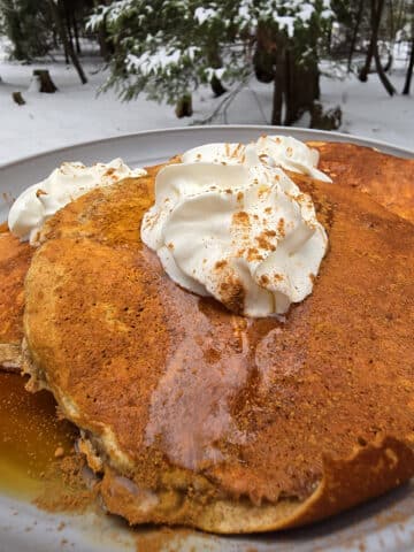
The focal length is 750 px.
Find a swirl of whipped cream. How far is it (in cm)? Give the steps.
Position in the image: (236, 229)
Edge pixels: (160, 174), (312, 286)
Size in pixels = √((312 - 160)² + (286 - 174)²) = 189 px
Real size ≈ 6.0 cm
Distance = focal length · real size / size in pixels = 750 · 6.0 / 189 = 23.8 cm
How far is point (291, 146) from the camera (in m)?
0.295
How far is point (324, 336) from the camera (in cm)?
22.9
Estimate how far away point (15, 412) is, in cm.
23.7
